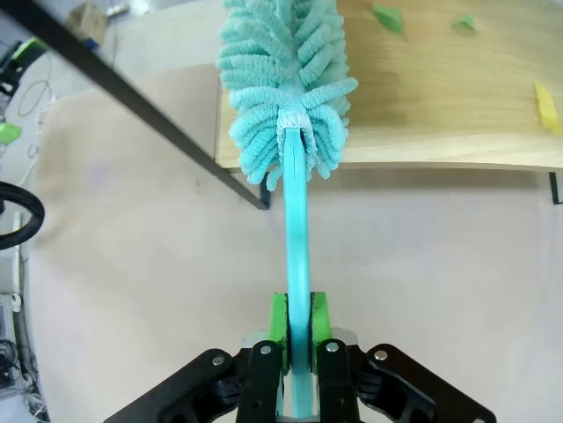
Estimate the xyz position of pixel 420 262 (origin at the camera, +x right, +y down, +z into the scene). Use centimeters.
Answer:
(15.7, 4.4, 31.5)

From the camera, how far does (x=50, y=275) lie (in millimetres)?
432

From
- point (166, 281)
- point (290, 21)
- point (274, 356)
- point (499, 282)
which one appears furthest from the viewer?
point (166, 281)

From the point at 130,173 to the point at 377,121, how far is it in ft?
1.13

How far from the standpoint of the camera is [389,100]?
0.597 ft

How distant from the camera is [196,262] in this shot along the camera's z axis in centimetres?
37.2

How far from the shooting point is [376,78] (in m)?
0.18

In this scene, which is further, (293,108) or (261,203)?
(261,203)

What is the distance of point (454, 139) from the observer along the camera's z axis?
16.9cm

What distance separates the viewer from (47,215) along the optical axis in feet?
1.46

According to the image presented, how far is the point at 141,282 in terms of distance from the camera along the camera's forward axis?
0.39m

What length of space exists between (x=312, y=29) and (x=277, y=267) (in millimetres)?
261

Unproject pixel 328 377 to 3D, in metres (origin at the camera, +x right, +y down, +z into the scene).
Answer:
(0.017, 0.047, 0.088)

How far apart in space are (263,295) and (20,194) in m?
0.33

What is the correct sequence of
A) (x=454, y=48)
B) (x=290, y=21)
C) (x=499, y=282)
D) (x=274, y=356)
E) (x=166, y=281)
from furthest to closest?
(x=166, y=281)
(x=499, y=282)
(x=454, y=48)
(x=290, y=21)
(x=274, y=356)

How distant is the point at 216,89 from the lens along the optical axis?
39.2 centimetres

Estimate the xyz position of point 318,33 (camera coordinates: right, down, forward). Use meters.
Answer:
(0.020, -0.082, 0.125)

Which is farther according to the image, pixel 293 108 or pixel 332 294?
pixel 332 294

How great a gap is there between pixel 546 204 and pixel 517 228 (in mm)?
56

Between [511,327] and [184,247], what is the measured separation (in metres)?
0.40

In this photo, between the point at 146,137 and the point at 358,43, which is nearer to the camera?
the point at 358,43

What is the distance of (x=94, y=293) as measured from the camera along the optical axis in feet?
1.33

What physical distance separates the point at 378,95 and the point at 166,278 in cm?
31.6
